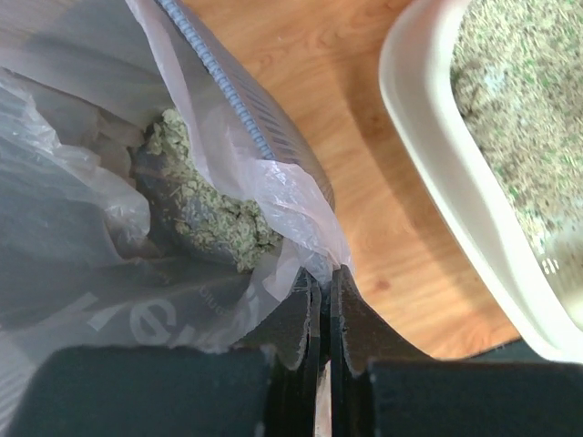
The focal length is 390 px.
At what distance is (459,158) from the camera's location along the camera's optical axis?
262mm

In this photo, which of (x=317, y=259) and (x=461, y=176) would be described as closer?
(x=317, y=259)

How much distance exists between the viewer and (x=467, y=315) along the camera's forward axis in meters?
0.411

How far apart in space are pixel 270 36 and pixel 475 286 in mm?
337

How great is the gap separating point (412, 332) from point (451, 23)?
0.317 meters

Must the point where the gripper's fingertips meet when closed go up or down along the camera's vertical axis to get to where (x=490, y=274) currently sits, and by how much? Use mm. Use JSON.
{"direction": "down", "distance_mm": 28}

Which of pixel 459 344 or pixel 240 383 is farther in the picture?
pixel 459 344

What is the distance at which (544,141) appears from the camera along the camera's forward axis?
1.190 ft

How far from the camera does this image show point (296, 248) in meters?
0.136

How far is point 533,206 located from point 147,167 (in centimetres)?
37.7

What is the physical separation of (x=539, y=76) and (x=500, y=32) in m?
0.057

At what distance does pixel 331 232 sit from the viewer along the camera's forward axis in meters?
0.132

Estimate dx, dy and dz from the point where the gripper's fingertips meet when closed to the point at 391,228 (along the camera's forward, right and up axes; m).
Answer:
(0.263, 0.094, 0.008)

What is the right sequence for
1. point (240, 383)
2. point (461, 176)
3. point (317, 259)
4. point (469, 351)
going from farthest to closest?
point (469, 351)
point (461, 176)
point (317, 259)
point (240, 383)

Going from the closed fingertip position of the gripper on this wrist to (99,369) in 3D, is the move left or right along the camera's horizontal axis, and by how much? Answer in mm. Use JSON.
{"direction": "left", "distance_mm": 29}

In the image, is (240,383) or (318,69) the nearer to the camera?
(240,383)

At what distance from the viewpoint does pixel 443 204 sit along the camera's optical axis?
0.317 meters

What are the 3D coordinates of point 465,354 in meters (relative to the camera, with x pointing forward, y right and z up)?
(0.419, 0.193, -0.152)

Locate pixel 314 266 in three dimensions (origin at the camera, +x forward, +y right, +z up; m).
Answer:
(0.127, 0.008, -0.015)

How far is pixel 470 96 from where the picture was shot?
36.4 centimetres

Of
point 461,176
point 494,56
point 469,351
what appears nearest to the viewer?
point 461,176

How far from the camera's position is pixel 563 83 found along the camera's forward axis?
0.351 meters

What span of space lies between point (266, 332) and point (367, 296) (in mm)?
363

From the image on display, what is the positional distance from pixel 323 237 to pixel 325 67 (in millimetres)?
315

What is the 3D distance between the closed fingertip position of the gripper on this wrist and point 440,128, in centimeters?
16.5

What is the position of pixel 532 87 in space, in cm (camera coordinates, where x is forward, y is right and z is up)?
(35.9, 23.3, 12.7)

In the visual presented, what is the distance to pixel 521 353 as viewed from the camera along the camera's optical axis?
404 millimetres
